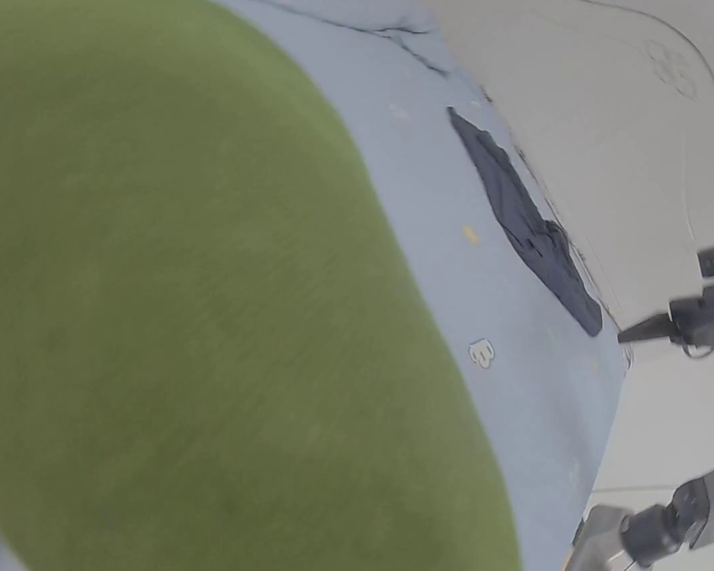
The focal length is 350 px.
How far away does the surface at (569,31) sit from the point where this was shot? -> Looks like 0.859 m.
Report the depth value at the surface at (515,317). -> I'd estimate 0.493 m.
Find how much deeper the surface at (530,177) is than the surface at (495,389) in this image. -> 0.590 m.
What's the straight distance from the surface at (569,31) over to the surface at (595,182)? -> I'd say 0.517 m.
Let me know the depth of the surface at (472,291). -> Looks like 0.442 m.
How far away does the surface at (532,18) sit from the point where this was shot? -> Looks like 0.935 m.
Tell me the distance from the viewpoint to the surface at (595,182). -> Around 0.900 m.
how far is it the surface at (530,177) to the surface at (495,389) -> approx 0.834 m
